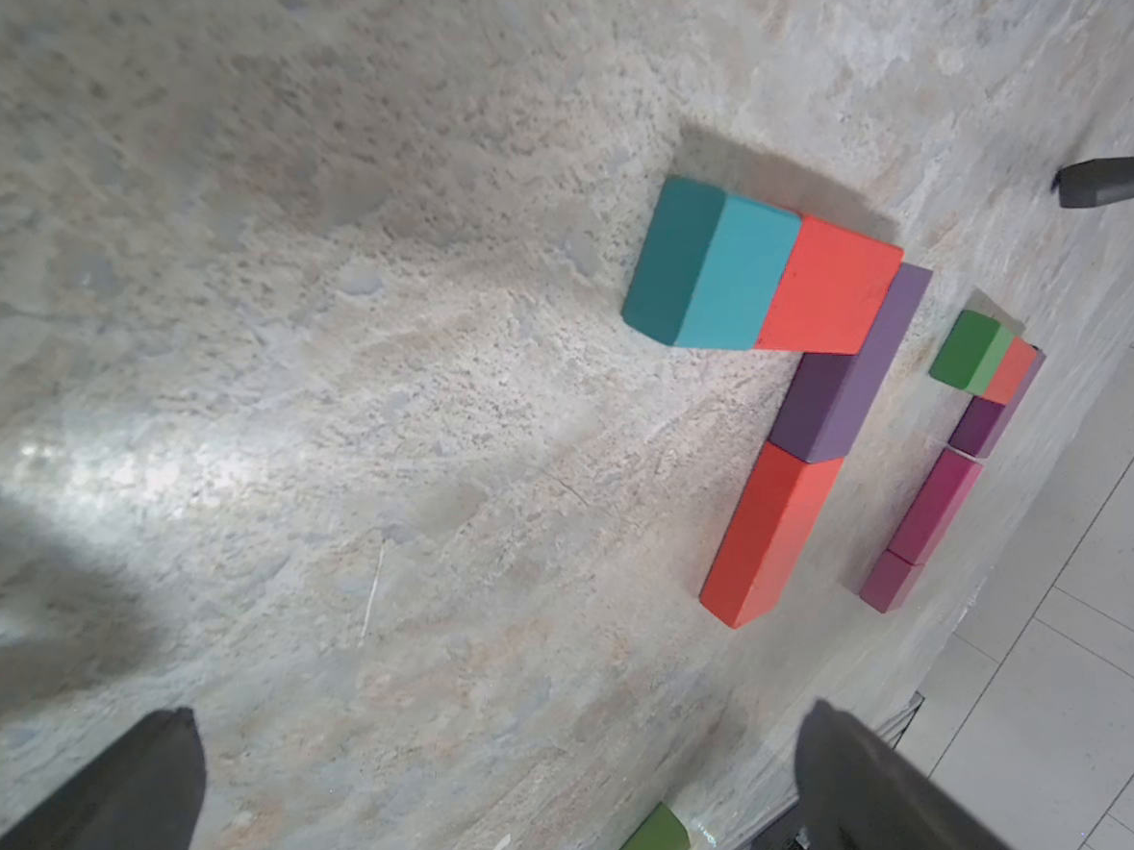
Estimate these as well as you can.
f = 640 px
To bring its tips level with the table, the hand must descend 39 mm.
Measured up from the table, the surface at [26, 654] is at 0 mm.
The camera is 84 mm above the table.
